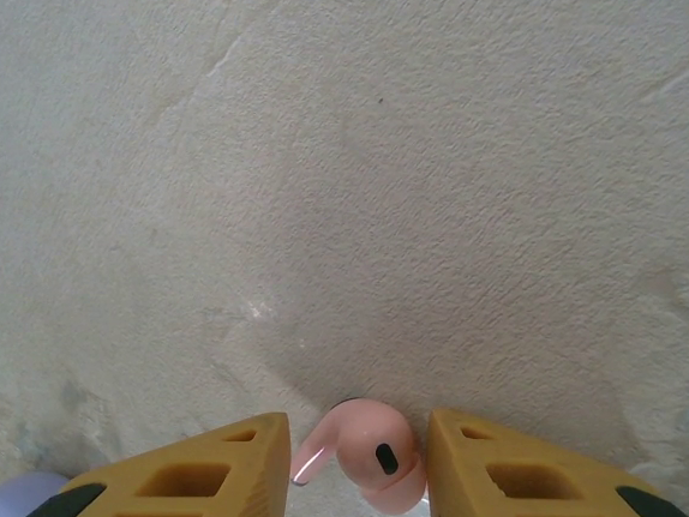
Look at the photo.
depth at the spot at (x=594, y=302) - 76 millimeters
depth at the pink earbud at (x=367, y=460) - 86 millimeters
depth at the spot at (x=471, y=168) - 82 millimeters
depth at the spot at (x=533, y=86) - 77 millimeters
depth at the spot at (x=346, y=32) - 89 millimeters
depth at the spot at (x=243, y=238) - 105 millimeters
